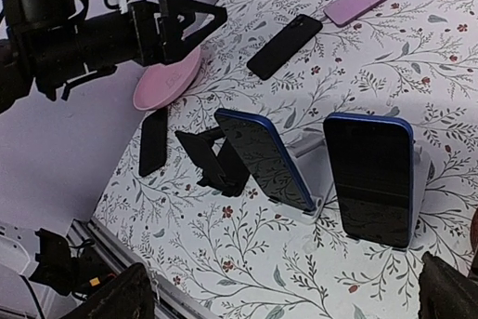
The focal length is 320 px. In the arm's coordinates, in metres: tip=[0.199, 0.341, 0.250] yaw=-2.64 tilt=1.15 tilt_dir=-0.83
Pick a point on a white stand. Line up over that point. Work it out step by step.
White stand: pixel (314, 170)
Going straight down, the gripper lands at: (399, 301)
Offset right in the picture ≈ -0.080 m
Offset up in the picture ≈ 0.170 m
Picture right, in the arm's axes = (cos(yaw), sin(yaw)) = (cos(-2.64), sin(-2.64)) = (-0.877, -0.481)
Picture up, in the arm's axes = (-sin(yaw), cos(yaw)) = (0.481, -0.877)
Move = offset right × picture right + offset up × picture up = -0.080 × (-0.877, -0.481) + 0.170 × (0.481, -0.877) = (0.152, -0.111) m
Goal = tip + move = (0.199, 0.341) + (0.152, -0.111) = (0.351, 0.230) m
Length of the move = √(0.152² + (-0.111)²) = 0.188 m
Lined up to begin with (within 0.02 m)? 0.188 ≥ 0.02, so no
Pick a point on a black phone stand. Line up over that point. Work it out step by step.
Black phone stand: pixel (226, 173)
Going straight down, the gripper lands at: (399, 301)
Offset right in the picture ≈ -0.192 m
Offset up in the picture ≈ 0.180 m
Picture right, in the arm's axes = (cos(yaw), sin(yaw)) = (cos(-2.64), sin(-2.64)) = (-0.877, -0.481)
Picture up, in the arm's axes = (-sin(yaw), cos(yaw)) = (0.481, -0.877)
Move = offset right × picture right + offset up × picture up = -0.192 × (-0.877, -0.481) + 0.180 × (0.481, -0.877) = (0.255, -0.066) m
Goal = tip + move = (0.199, 0.341) + (0.255, -0.066) = (0.454, 0.275) m
Length of the move = √(0.255² + (-0.066)²) = 0.263 m
Lined up to begin with (within 0.02 m)? 0.263 ≥ 0.02, so no
